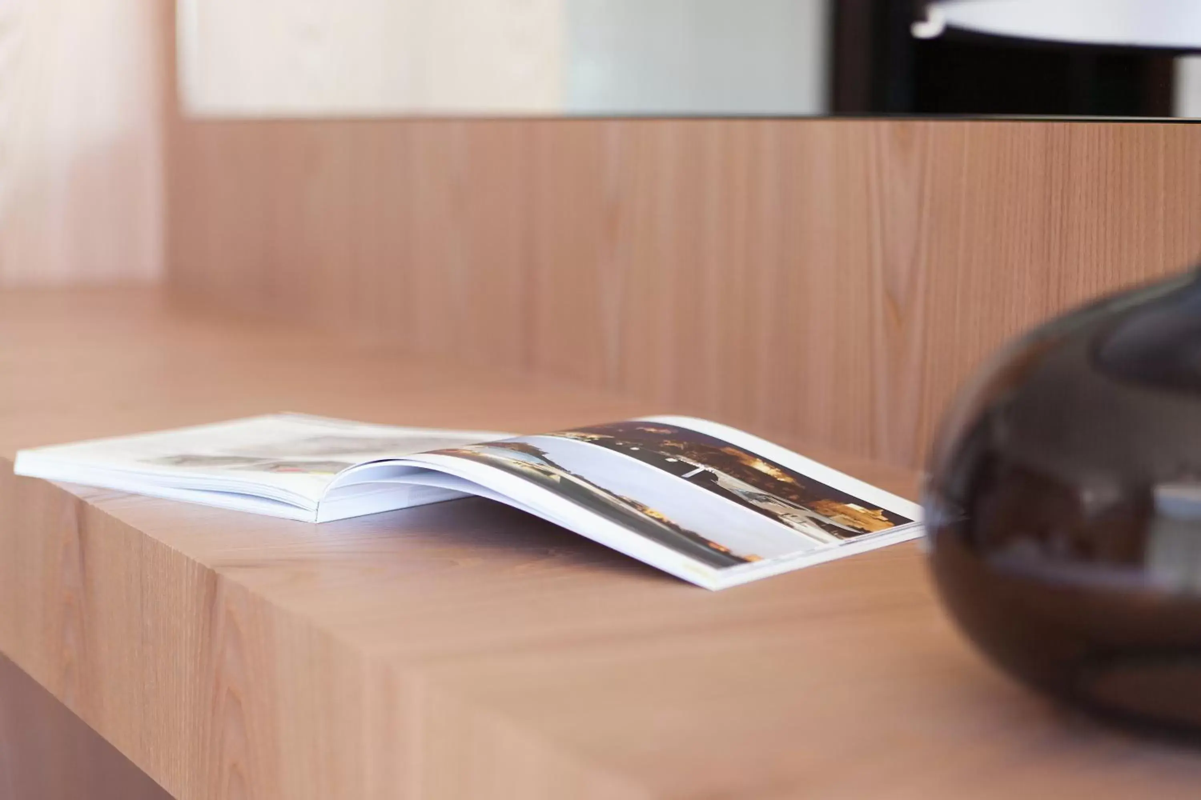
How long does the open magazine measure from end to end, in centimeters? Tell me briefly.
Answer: Roughly 43.0 cm.
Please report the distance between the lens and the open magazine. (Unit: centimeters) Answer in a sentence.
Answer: I'd estimate 98.3 cm.
